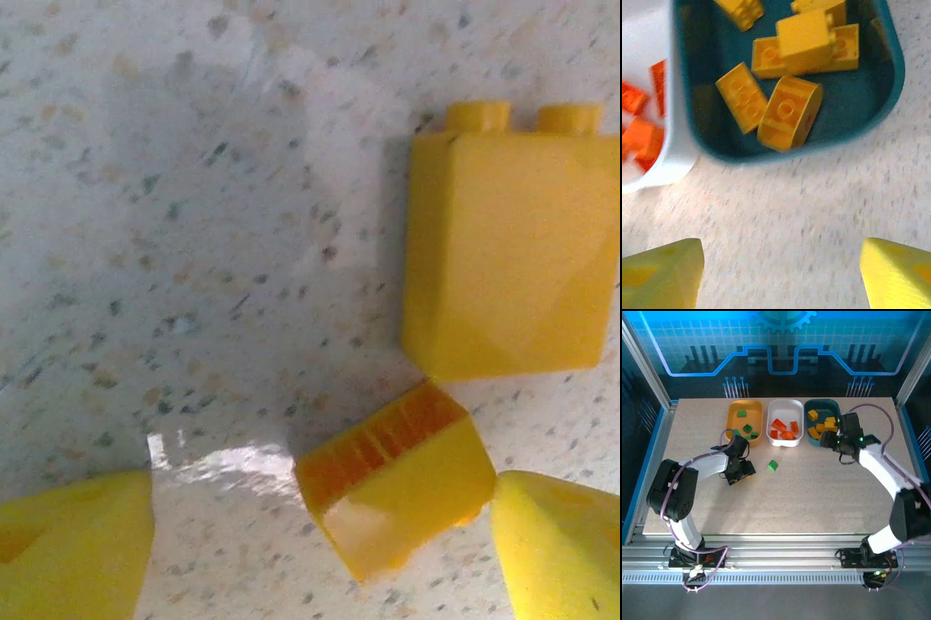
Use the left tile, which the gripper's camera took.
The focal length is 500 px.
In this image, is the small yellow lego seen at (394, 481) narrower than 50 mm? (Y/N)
Y

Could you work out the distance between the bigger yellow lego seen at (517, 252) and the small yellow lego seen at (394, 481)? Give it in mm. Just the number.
43

